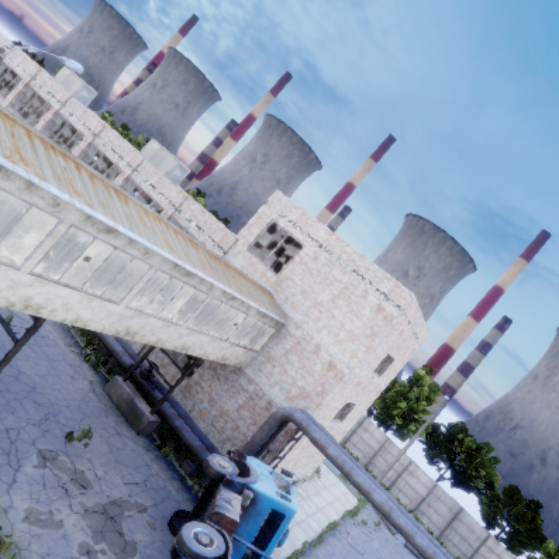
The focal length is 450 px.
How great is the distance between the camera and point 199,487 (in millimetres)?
18721

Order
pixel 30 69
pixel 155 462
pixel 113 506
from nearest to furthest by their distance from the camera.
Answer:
pixel 113 506, pixel 155 462, pixel 30 69

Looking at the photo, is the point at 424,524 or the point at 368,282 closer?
the point at 368,282

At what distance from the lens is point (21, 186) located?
32.2ft

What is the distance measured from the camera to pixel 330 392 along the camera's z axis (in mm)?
20406

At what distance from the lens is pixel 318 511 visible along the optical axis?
2584 cm

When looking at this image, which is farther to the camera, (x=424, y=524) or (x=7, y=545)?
(x=424, y=524)

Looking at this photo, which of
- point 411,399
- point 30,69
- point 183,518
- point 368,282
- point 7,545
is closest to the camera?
point 7,545

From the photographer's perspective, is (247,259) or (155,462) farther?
(247,259)

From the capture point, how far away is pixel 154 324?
15.4 meters

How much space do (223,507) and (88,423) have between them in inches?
303

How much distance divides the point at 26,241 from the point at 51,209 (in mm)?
4942

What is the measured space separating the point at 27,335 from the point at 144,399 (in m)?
10.7

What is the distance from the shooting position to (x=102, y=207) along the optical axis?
11.6 metres

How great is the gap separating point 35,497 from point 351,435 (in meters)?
34.3

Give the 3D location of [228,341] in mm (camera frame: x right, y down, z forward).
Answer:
(-2057, 2700, 19480)

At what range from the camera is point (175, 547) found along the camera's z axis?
11533 mm

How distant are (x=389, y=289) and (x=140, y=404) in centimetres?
1232

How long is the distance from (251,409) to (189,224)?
1103 centimetres

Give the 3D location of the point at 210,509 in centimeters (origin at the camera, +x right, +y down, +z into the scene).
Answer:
(-200, 692, 1357)

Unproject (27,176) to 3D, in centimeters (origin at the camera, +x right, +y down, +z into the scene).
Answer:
(-484, -197, 950)

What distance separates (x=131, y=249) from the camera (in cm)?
1275

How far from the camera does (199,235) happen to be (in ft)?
84.8
